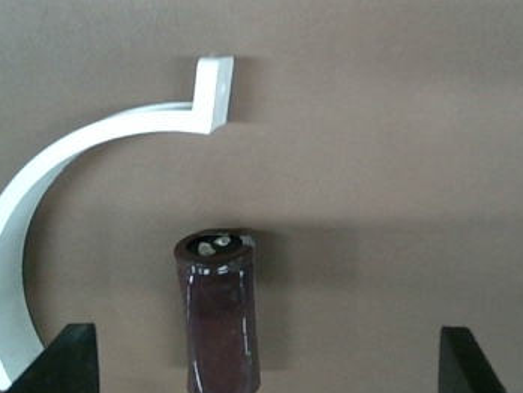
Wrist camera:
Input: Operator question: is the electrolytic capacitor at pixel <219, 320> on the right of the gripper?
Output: No
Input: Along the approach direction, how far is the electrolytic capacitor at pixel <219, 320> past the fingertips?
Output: 4.7 cm
